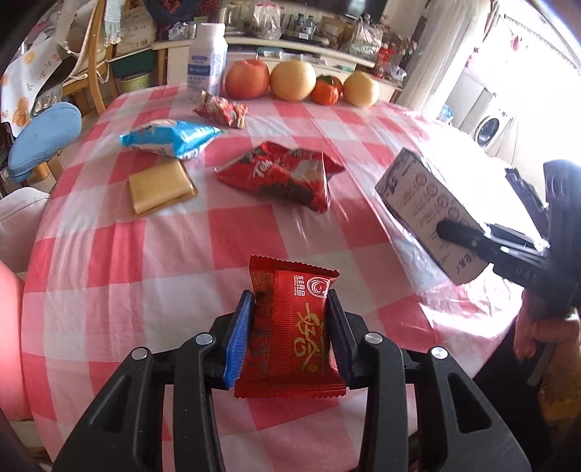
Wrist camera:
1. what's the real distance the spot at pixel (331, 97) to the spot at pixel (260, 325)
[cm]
Estimated: 38.9 centimetres.
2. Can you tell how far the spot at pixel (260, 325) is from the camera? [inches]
Close to 4.1 inches.
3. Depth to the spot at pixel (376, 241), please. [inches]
Depth: 7.9 inches.
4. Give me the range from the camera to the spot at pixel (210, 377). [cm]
It's about 6.1 centimetres away.
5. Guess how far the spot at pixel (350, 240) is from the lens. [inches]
About 7.6 inches from the camera.
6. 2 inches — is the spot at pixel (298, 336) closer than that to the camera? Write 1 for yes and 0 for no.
0
